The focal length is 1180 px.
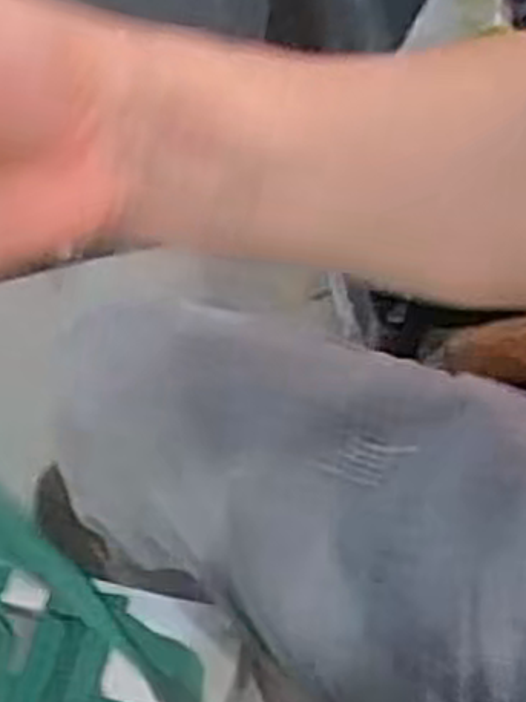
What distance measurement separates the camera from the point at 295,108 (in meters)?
0.383

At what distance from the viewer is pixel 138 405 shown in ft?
1.988

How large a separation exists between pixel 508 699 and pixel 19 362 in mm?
288

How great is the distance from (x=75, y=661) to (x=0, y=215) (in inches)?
14.66

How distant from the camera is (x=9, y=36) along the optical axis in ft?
1.068

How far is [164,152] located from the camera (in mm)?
365

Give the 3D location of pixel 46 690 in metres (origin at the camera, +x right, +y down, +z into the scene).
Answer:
(-0.118, 0.185, 0.651)

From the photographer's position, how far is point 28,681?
654mm

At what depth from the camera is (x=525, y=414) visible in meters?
0.586

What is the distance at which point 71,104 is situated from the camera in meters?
0.340

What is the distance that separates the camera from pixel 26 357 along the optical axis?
60.6 centimetres

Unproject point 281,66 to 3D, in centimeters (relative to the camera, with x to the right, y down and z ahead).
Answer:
(0.6, -9.4, 39.0)

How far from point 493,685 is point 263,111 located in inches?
11.46

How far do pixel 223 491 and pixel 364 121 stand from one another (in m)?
0.271

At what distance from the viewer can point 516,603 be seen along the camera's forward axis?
1.757 feet

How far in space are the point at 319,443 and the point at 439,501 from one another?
69 millimetres

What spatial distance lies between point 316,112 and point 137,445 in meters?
0.268

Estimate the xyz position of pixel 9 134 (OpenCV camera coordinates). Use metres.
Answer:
(-0.071, -0.061, 0.334)
